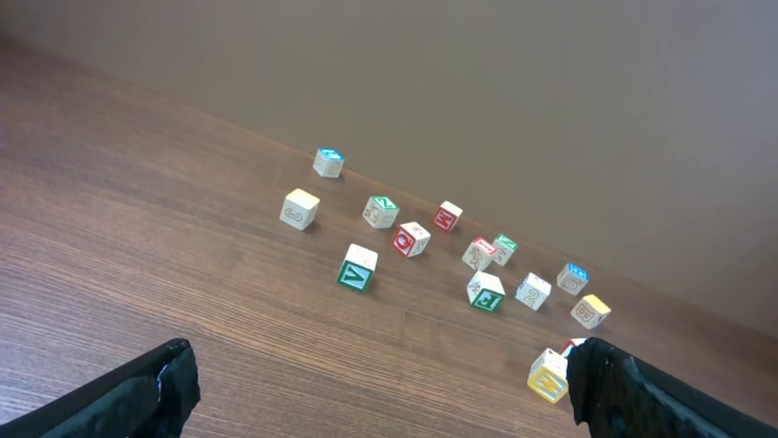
<question>Figure out the distance from the fingertips to the green-and-white cube located at x=484, y=286.</question>
<answer>Around 35.9 centimetres, I'd say.</answer>
<question>What's the approach distance from the fingertips to the yellow cube located at x=547, y=381?</question>
<answer>18.8 centimetres from the fingertips.</answer>
<question>Before grasping the yellow cube located at x=547, y=381, what lateral and vertical alignment move is needed?</question>
<answer>I'd say 14.5 centimetres right and 21.9 centimetres down.</answer>
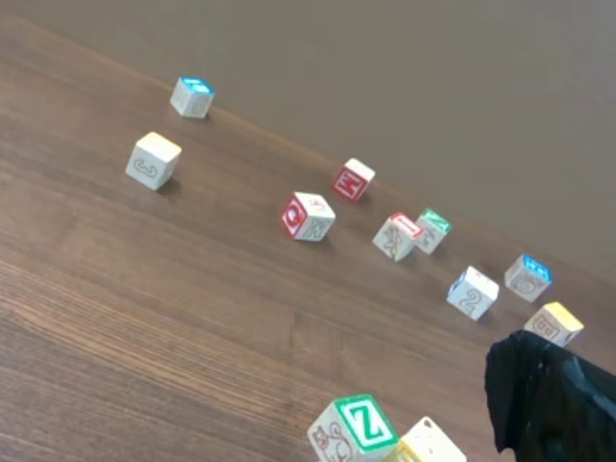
<question>Figure out the distance from the fingertips to the cream cube located at x=155, y=157.</question>
<answer>Around 34.3 centimetres, I'd say.</answer>
<question>What's the approach distance from the fingertips to the green-and-white cube located at x=350, y=433?</question>
<answer>12.2 centimetres from the fingertips.</answer>
<question>Before grasping the green-and-white cube located at x=350, y=433, what lateral and vertical alignment move is needed?</question>
<answer>I'd say 5.9 centimetres right and 17.5 centimetres down.</answer>
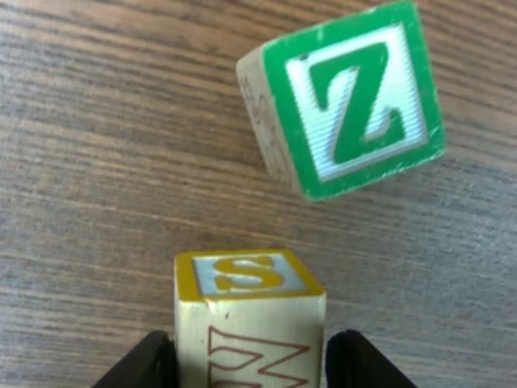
<question>Figure out the distance from the fingertips to the green-and-white cube.</question>
<answer>Around 5.8 centimetres, I'd say.</answer>
